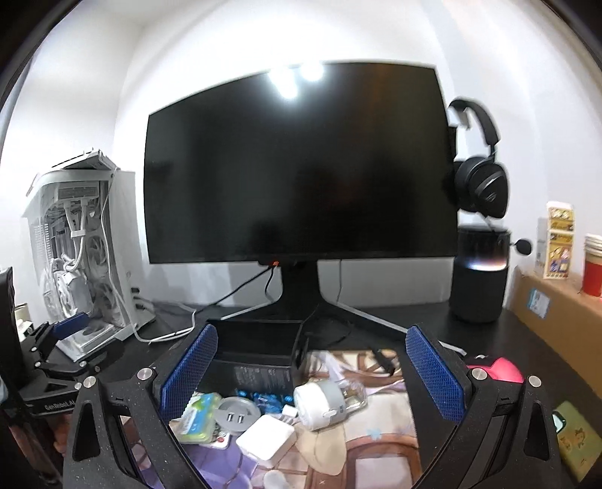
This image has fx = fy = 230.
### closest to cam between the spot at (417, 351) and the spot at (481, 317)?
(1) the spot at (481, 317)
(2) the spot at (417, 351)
2

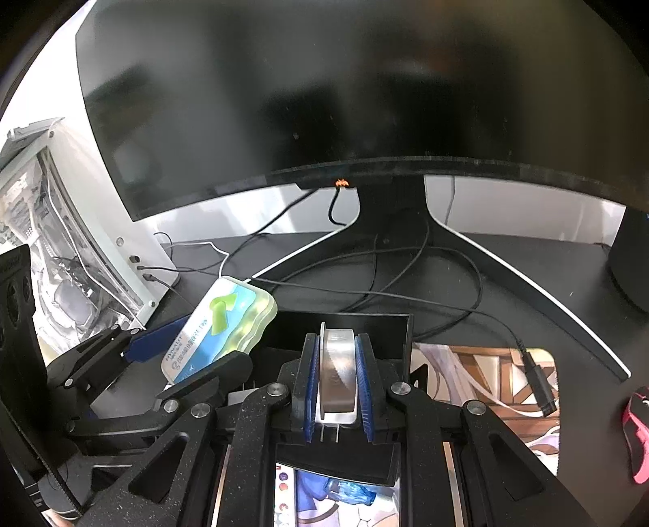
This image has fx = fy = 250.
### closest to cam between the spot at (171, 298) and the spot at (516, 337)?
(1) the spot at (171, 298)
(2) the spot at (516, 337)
2

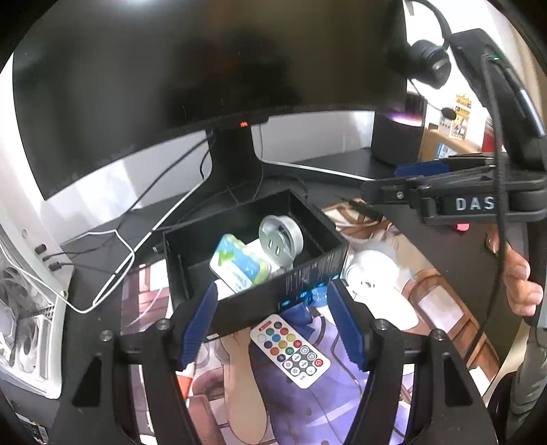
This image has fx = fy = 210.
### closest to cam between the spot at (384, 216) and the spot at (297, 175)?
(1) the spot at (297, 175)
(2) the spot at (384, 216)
2

